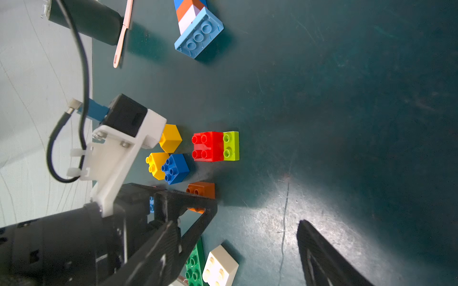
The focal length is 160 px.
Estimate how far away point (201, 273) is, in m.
0.21
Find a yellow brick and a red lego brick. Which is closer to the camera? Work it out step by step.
Yellow brick: pixel (170, 138), depth ≈ 24.5 cm
Red lego brick: pixel (207, 141), depth ≈ 18.7 cm
Comparison: 18.7 < 24.5
Closer: red lego brick
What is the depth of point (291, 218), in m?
0.15
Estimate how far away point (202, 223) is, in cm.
17.0
